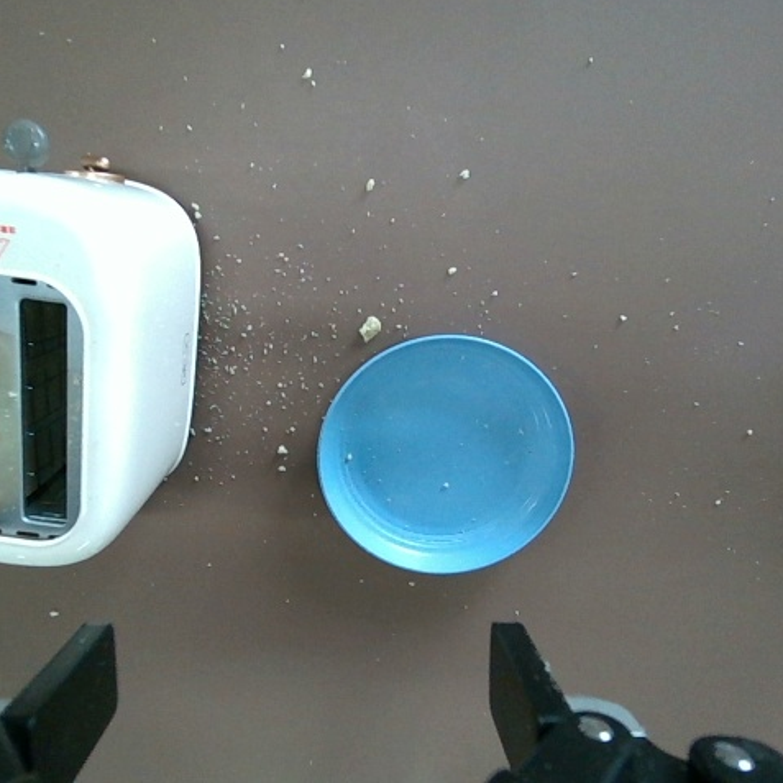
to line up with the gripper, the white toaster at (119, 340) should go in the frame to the right.
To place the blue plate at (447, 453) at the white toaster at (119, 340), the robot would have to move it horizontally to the left in the image.
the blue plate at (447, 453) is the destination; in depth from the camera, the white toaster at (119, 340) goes farther
